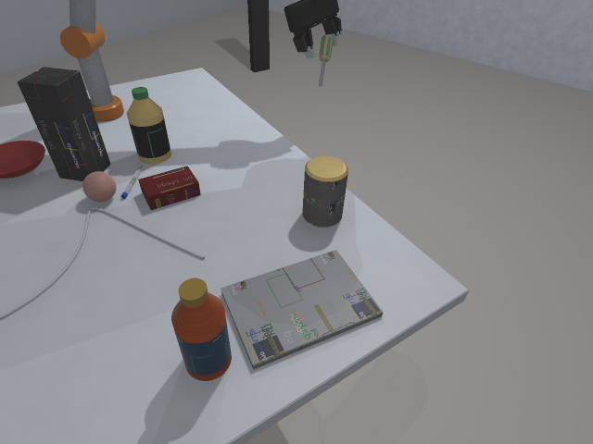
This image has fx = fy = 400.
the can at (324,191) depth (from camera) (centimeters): 66.6
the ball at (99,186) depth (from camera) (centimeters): 72.5
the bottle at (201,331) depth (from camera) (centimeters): 43.9
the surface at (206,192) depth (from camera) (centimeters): 79.2
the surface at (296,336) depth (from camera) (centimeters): 54.6
